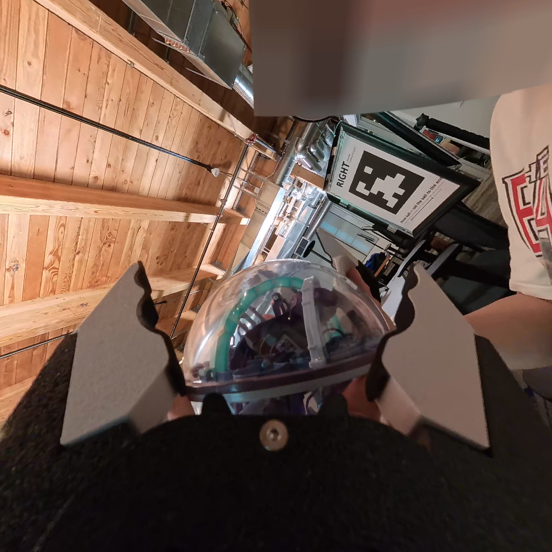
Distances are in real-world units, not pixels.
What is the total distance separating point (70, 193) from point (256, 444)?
104.54 inches

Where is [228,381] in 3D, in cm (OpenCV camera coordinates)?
(-2.3, 5.0, 11.1)

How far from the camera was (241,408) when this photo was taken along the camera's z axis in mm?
112

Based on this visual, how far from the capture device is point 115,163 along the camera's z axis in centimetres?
229.7

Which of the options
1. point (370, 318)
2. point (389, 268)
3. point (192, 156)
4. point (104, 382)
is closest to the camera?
point (104, 382)

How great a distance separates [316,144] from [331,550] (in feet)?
13.344

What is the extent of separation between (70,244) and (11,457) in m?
3.114

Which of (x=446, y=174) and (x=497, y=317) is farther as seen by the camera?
(x=446, y=174)

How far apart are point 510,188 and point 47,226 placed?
3.013 meters

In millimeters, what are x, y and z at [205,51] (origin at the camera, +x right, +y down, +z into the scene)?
(-484, -1549, 1601)

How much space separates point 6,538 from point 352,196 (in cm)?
77.0

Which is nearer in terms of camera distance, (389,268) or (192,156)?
(192,156)

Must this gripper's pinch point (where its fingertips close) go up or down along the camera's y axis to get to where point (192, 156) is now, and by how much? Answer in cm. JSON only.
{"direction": "up", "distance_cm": 153.3}

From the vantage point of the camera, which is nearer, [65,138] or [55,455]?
[55,455]

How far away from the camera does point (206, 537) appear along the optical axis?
0.038 metres

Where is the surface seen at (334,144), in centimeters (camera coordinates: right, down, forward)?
(14.7, -33.0, 58.0)

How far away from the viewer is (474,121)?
2818 mm

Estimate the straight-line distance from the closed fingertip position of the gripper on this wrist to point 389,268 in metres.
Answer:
3.842

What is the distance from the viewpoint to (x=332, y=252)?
23.7cm

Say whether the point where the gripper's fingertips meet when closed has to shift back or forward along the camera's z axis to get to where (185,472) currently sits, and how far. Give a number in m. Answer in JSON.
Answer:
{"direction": "back", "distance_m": 0.108}

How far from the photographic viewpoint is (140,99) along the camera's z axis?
2157 mm

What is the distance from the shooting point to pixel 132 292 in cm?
9.7

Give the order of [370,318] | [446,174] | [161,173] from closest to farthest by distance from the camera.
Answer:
[370,318]
[446,174]
[161,173]

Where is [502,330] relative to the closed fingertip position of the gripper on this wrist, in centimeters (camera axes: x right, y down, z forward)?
(26.4, 7.8, 11.8)

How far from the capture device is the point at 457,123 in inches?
114.52

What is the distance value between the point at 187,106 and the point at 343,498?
3.330 metres

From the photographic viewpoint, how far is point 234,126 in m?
2.780
